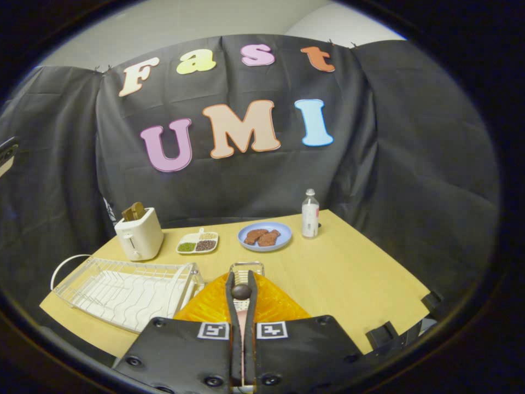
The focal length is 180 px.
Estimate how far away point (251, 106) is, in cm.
76.1
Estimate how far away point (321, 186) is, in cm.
86.8
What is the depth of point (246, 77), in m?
0.70
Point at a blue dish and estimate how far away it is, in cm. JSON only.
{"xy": [272, 226], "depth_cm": 71.7}
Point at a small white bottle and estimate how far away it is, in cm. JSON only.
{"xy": [310, 206], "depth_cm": 59.5}
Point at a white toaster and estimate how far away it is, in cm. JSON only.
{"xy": [140, 234], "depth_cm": 54.4}
